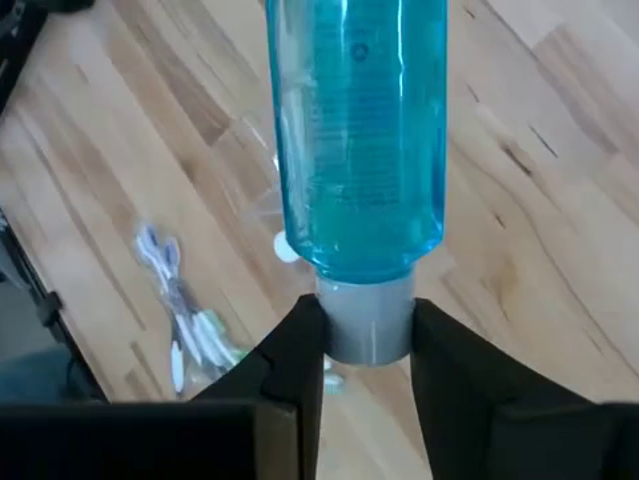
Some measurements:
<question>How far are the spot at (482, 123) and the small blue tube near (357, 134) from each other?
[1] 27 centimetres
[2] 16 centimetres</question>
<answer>[1]</answer>
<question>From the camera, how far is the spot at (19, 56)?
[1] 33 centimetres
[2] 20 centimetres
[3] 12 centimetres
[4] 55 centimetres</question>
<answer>[4]</answer>
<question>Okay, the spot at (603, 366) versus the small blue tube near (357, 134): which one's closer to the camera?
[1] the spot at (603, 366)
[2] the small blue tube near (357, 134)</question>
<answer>[2]</answer>
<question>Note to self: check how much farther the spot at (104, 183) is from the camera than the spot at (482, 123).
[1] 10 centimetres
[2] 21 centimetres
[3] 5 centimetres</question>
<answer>[2]</answer>
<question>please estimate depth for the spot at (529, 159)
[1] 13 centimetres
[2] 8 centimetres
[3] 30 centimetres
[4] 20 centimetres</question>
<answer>[3]</answer>
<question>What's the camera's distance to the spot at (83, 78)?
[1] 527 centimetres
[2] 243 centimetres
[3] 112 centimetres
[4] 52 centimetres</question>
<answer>[4]</answer>
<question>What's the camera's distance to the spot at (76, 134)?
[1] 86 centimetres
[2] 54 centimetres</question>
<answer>[2]</answer>
